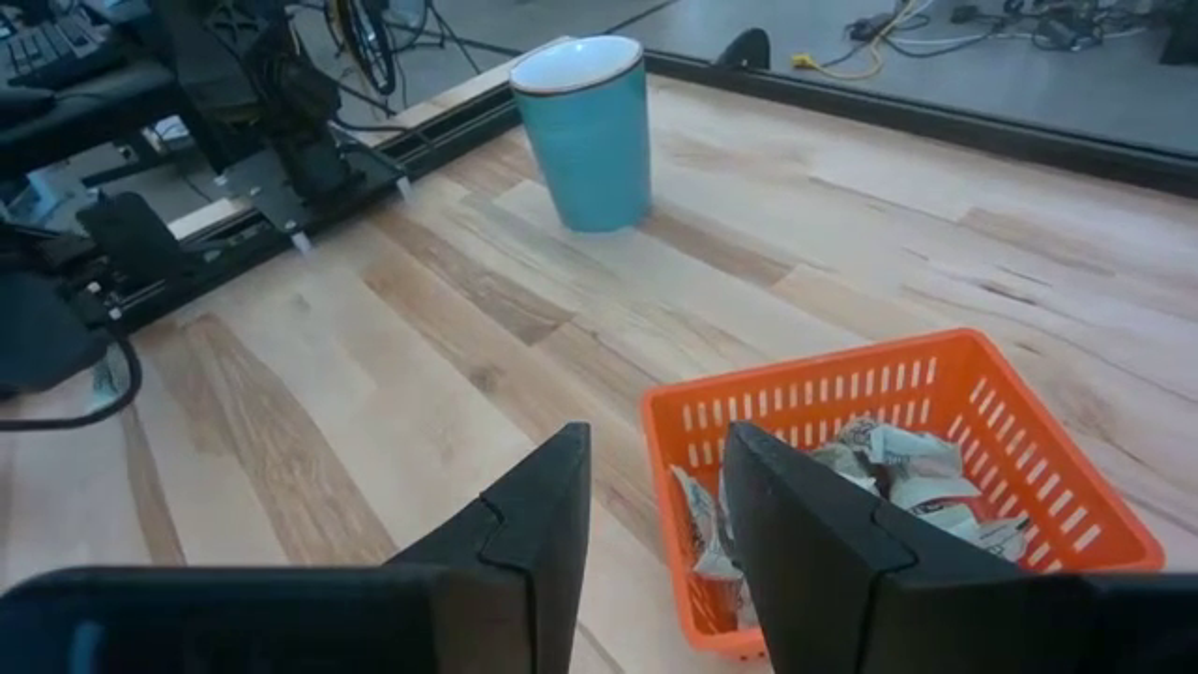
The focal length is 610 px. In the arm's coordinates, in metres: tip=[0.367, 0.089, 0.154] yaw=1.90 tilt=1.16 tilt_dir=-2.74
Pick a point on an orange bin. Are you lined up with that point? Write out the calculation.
Orange bin: at (933, 382)
Spot straight below the gripper: below the picture
Gap right in the picture ≈ 0.118 m
Gap up in the picture ≈ 0.120 m
Picture right, in the arm's axes = (cos(yaw), sin(yaw)) = (cos(1.90), sin(1.90)) = (-0.323, 0.946)
Picture up, in the arm's axes = (-sin(yaw), cos(yaw)) = (-0.946, -0.323)
Move = gap right × picture right + gap up × picture up = 0.118 × (-0.323, 0.946) + 0.120 × (-0.946, -0.323) = (-0.152, 0.073) m
New position = tip + move = (0.367, 0.089) + (-0.152, 0.073) = (0.215, 0.162) m
Distance to move = √((-0.152)² + 0.073²) = 0.169 m
Lined up (within 0.02 m)? 0.169 ≥ 0.02, so no
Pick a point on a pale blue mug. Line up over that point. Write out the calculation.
Pale blue mug: at (575, 81)
Spot straight below the gripper: below the picture
Gap right in the picture ≈ -0.039 m
Gap up in the picture ≈ 0.337 m
Picture right, in the arm's axes = (cos(yaw), sin(yaw)) = (cos(1.90), sin(1.90)) = (-0.323, 0.946)
Picture up, in the arm's axes = (-sin(yaw), cos(yaw)) = (-0.946, -0.323)
Move = gap right × picture right + gap up × picture up = -0.039 × (-0.323, 0.946) + 0.337 × (-0.946, -0.323) = (-0.306, -0.146) m
New position = tip + move = (0.367, 0.089) + (-0.306, -0.146) = (0.061, -0.057) m
Distance to move = √((-0.306)² + (-0.146)²) = 0.339 m
Lined up already (within 0.02 m)? 0.339 ≥ 0.02, so no
